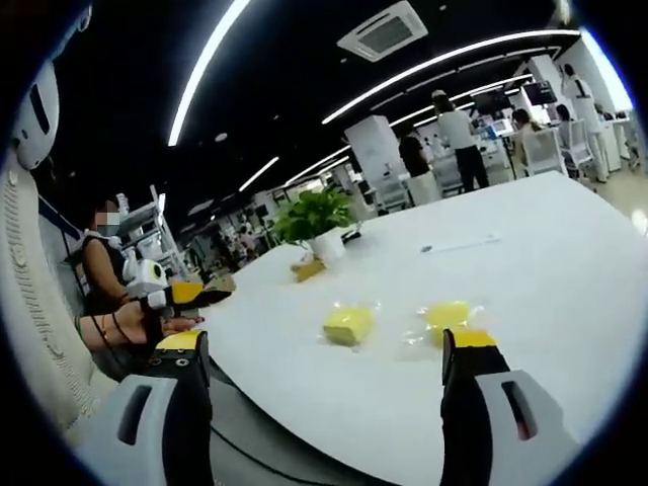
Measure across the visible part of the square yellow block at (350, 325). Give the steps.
Actual span ~ 9.9 cm
Edge pixels: (324, 322), (372, 328)
Span in pixels = sqrt((372 - 324)**2 + (328 - 322)**2) = 48 px
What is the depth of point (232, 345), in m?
0.564
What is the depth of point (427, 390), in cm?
21.3
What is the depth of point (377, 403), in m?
0.231
